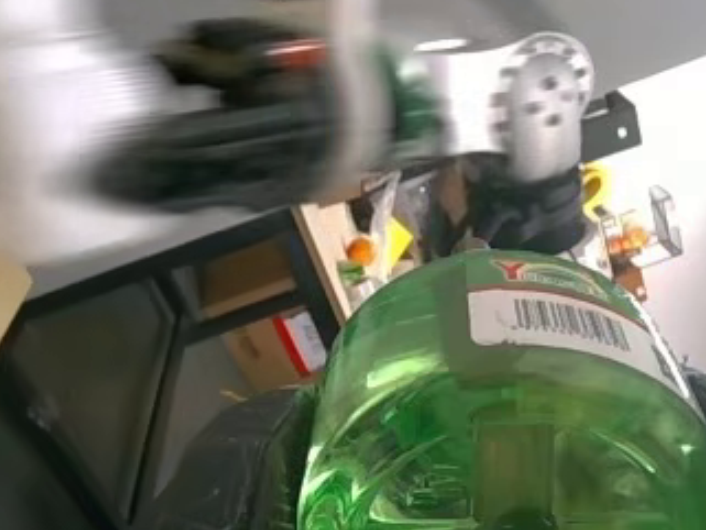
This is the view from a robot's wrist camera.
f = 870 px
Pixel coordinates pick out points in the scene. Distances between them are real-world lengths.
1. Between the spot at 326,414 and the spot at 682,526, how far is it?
About 3.6 cm
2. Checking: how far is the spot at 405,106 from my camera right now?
About 32.8 cm
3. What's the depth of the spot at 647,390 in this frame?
About 7.8 cm
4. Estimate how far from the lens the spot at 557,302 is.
About 8.8 cm
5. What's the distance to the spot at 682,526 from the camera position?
About 7.9 cm
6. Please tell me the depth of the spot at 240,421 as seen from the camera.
About 8.9 cm
